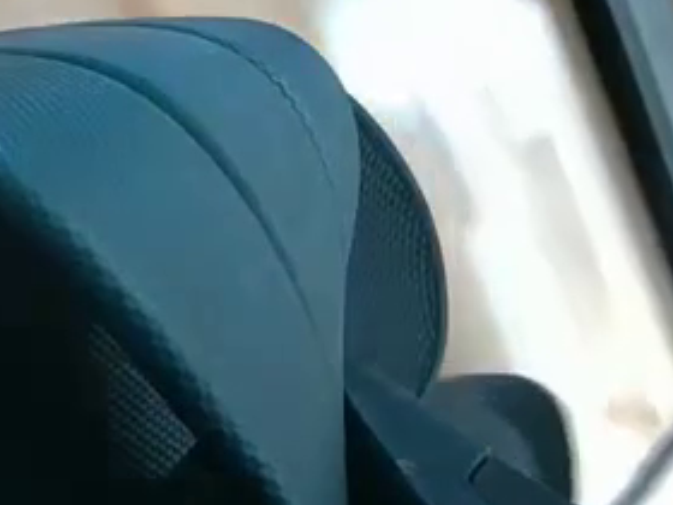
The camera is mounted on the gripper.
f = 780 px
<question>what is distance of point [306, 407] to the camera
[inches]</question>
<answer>3.0 in</answer>
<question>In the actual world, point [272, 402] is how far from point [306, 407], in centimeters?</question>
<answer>0.7 cm</answer>
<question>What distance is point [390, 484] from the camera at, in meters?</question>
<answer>0.073 m</answer>
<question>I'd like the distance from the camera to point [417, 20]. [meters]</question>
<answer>0.292 m</answer>
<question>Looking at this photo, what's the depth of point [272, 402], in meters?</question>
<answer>0.071 m</answer>
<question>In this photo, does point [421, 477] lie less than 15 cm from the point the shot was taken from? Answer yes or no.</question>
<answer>Yes</answer>
